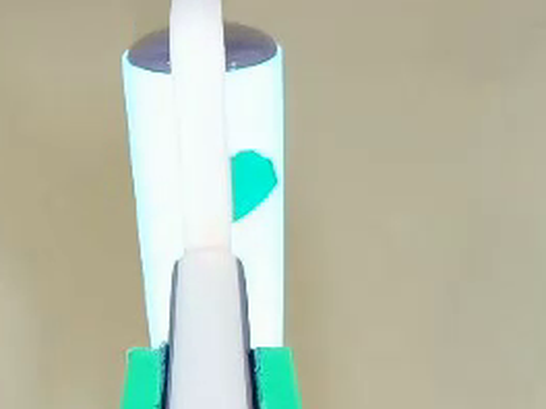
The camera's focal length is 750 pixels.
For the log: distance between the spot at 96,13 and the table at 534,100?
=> 241 millimeters
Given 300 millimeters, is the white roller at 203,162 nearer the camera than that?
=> yes
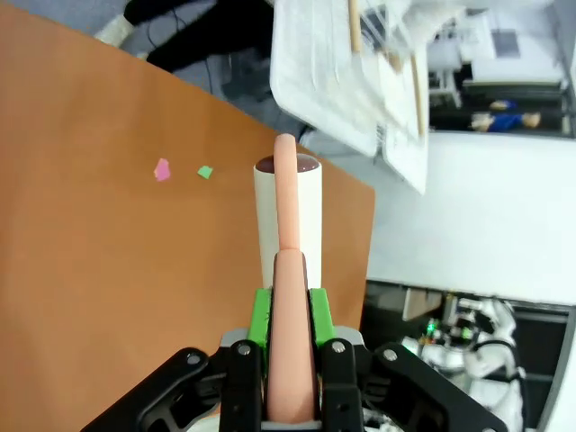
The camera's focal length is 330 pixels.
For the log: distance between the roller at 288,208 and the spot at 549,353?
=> 4550 millimeters
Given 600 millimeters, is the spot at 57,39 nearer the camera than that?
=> yes
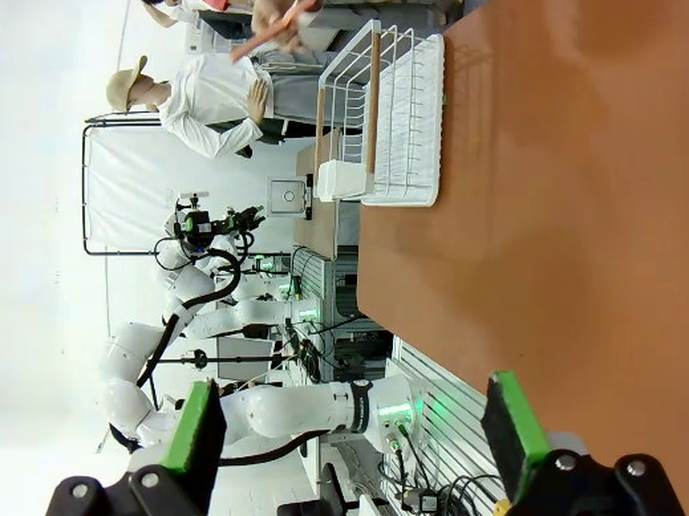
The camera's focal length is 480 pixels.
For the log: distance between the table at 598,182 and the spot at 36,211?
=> 3574 millimeters
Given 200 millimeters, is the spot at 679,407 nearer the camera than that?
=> no
